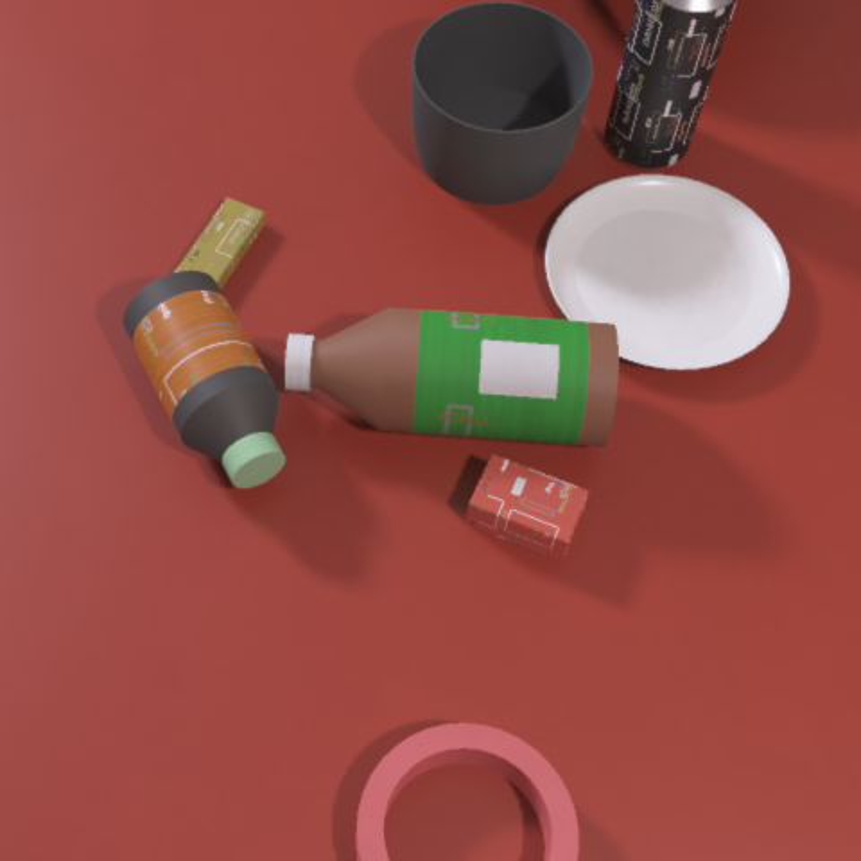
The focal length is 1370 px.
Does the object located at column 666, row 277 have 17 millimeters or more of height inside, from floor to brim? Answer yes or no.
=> No.
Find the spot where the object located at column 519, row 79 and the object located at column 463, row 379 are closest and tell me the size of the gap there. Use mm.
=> 106
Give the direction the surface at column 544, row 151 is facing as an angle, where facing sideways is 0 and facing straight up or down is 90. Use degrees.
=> 3
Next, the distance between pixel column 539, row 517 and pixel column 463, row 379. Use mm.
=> 80
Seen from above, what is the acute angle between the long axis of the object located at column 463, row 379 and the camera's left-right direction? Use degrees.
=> 3
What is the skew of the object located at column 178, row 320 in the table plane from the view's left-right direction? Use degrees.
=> 61
